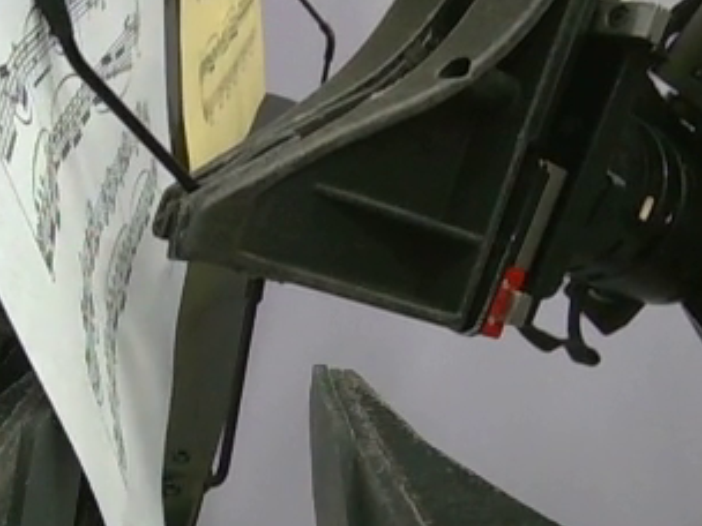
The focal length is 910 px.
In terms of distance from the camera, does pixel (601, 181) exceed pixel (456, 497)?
Yes.
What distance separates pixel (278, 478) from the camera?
Depth: 79.9cm.
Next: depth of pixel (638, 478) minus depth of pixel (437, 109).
It's 52.6cm farther away.
